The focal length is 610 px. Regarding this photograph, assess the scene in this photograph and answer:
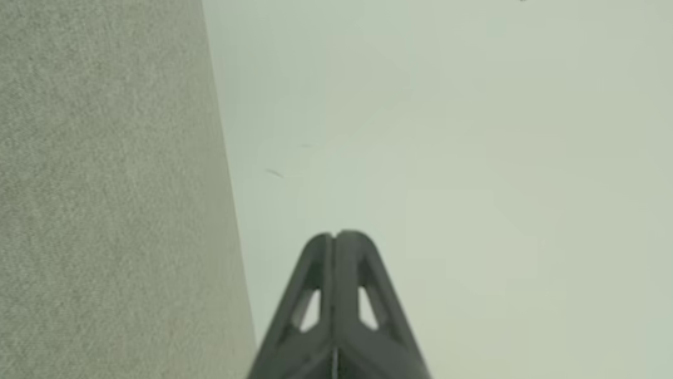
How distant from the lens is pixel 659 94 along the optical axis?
39.8 cm

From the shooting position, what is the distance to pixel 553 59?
406mm

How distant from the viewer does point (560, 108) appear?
418mm

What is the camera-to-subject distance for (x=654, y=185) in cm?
42.4

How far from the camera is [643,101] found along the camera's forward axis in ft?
1.312

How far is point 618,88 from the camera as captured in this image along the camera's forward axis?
400 mm

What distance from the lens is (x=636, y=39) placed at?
1.274 ft
